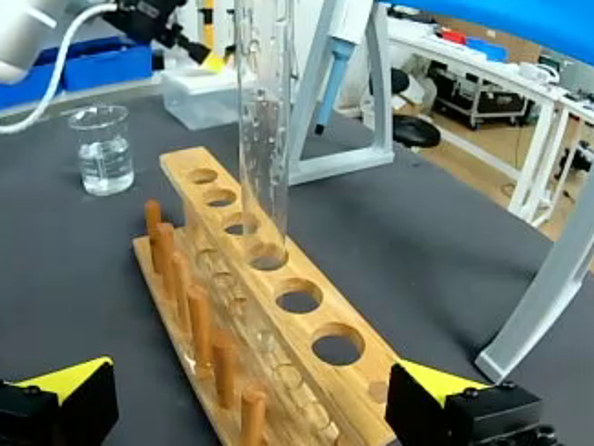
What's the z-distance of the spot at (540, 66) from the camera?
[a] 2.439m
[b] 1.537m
b
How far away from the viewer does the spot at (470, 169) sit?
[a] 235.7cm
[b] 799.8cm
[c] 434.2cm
a
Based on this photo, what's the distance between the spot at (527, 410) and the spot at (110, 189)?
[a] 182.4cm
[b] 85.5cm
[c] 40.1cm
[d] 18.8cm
c
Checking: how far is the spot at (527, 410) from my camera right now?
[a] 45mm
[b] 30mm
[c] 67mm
c
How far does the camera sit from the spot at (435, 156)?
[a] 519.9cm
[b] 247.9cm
b
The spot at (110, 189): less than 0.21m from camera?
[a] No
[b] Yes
a
